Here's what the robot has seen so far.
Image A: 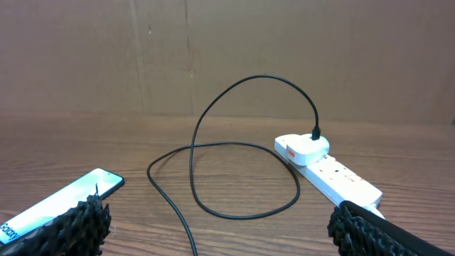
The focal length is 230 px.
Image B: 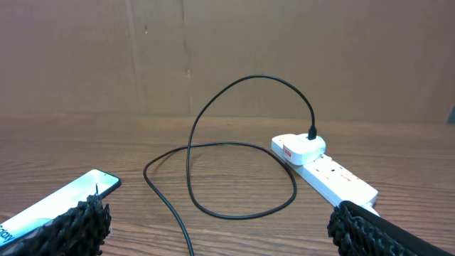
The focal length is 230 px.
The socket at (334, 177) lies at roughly 35.5cm from the camera.
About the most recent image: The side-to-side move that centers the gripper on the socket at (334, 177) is 16.7cm right.
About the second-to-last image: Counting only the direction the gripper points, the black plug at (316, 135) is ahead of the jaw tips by 28.0cm.
